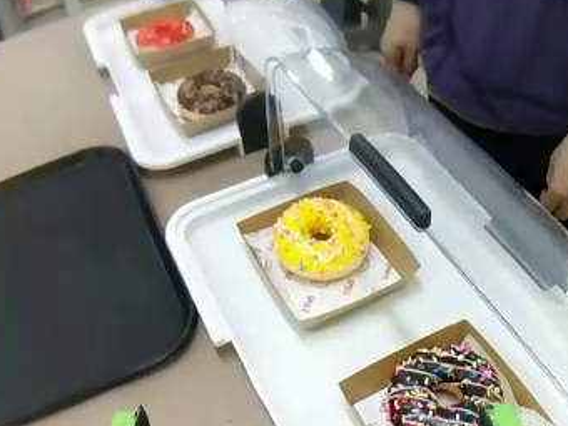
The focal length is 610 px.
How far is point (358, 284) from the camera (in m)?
0.57
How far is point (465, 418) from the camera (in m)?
0.44
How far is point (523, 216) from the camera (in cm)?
44.0
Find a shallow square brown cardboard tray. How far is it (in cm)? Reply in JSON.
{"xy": [388, 241], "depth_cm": 59.1}
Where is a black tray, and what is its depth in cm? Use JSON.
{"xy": [64, 299], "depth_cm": 57.3}
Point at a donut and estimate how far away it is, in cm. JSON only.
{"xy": [321, 234], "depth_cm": 60.1}
